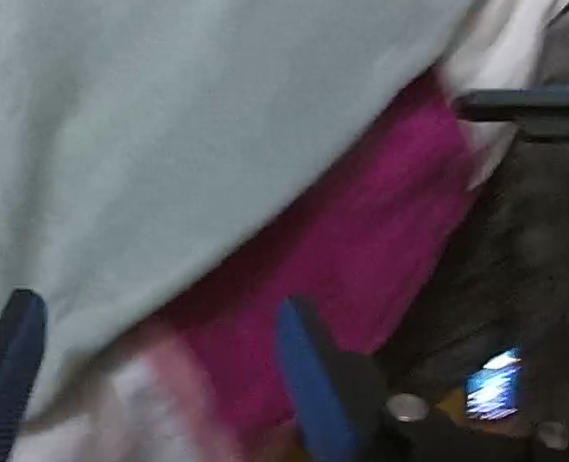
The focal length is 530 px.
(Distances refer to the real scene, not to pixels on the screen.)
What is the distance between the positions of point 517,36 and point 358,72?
137 millimetres

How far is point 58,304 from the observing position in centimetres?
14.6

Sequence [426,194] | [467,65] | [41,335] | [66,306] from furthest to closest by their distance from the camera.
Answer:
[467,65] > [426,194] > [66,306] > [41,335]

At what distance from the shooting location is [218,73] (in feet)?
0.622

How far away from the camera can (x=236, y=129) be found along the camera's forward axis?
7.14 inches

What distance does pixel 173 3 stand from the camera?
20.1 centimetres

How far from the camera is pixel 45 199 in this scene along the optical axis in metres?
0.158

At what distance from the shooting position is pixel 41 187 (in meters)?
0.159

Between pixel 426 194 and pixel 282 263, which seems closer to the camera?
pixel 282 263

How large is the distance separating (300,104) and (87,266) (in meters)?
0.095

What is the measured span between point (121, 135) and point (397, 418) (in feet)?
0.437

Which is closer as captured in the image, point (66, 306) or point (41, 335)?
point (41, 335)

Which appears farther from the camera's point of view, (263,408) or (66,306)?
(263,408)

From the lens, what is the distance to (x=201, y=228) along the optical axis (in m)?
0.164

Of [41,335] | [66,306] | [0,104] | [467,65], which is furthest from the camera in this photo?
[467,65]

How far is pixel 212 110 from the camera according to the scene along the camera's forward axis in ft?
0.598

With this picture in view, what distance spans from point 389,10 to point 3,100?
0.171 metres

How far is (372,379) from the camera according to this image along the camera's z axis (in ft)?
0.306

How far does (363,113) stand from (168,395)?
0.401 ft

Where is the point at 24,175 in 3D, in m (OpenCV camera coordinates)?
(-0.085, -0.017, 0.159)

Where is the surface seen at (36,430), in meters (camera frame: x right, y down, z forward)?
(-0.068, 0.060, 0.135)

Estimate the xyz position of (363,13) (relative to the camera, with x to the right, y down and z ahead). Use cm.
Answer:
(3.8, -9.4, 22.0)

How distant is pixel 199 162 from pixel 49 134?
53 millimetres
